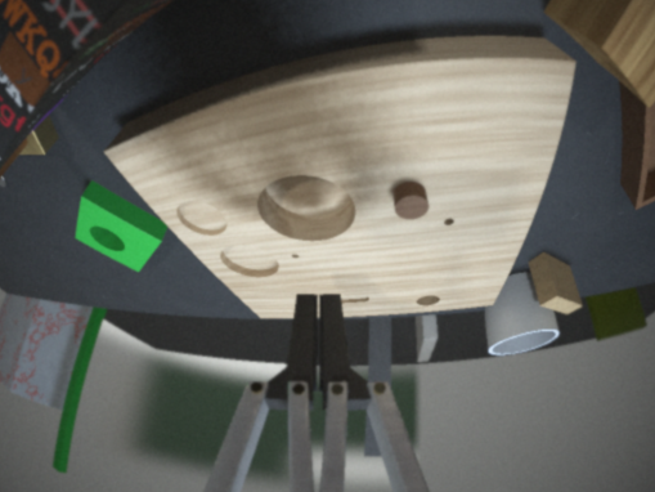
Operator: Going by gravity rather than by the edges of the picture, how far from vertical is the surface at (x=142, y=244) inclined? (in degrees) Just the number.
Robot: 90
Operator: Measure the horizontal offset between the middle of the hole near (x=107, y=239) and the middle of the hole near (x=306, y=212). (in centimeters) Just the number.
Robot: 16.7
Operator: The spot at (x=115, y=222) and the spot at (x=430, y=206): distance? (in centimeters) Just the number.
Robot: 19.7
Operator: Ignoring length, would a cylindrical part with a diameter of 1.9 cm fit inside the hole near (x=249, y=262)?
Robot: yep
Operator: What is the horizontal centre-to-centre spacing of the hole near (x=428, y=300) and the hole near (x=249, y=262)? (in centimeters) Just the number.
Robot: 13.1
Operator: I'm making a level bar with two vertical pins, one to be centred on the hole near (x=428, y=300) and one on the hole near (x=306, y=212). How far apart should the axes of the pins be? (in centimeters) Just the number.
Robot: 12.5
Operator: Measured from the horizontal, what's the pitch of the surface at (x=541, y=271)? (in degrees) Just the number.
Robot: 89
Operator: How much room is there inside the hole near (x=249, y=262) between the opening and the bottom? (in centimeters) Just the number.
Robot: 0.6
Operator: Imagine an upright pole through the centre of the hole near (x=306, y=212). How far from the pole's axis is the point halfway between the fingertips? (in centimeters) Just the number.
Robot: 2.2
